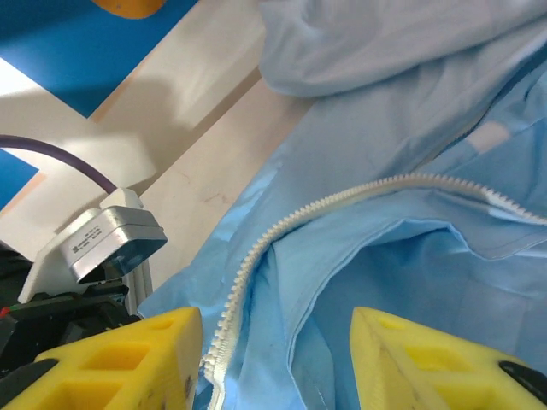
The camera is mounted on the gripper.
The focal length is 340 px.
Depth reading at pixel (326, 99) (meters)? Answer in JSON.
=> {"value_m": 0.398}
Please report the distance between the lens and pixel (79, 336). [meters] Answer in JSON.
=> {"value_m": 0.179}
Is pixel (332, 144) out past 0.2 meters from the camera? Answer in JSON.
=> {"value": true}
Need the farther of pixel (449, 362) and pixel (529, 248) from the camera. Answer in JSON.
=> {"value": "pixel (529, 248)"}
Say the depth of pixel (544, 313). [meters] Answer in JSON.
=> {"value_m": 0.180}
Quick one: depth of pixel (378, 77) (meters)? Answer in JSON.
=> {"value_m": 0.341}
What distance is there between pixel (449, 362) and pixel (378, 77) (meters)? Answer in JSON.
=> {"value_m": 0.325}
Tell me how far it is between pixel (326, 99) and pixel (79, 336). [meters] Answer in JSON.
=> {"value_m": 0.339}
